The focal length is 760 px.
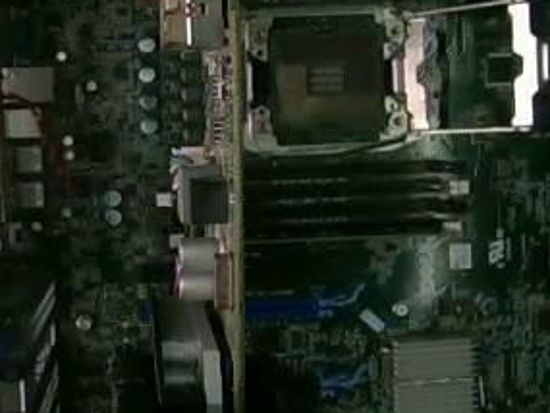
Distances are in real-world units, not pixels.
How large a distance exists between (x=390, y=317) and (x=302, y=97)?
0.411ft

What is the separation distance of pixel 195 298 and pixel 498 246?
307 millimetres

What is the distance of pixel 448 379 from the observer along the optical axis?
42.4 centimetres

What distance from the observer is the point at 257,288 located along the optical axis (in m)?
0.406

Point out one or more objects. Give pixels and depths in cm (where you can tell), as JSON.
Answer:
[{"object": "gpu", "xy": [195, 203]}, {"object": "motherboard", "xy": [462, 242], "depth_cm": 42.3}]

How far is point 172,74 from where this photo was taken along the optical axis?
38.7 centimetres

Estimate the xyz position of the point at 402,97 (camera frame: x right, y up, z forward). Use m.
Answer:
(0.064, 0.057, 0.402)

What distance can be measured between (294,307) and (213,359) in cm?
27.6

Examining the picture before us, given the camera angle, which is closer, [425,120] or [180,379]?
[180,379]

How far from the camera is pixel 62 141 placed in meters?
0.381

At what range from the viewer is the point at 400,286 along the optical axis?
0.419 metres

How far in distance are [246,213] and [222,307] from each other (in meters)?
0.254

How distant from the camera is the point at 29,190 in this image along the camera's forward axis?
36.7 centimetres

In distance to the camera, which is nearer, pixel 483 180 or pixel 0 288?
pixel 0 288

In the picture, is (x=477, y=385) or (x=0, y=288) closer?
(x=0, y=288)

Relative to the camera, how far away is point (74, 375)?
1.298 feet

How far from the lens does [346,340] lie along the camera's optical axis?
0.417 meters

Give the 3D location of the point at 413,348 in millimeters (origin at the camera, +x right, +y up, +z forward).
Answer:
(70, -73, 419)
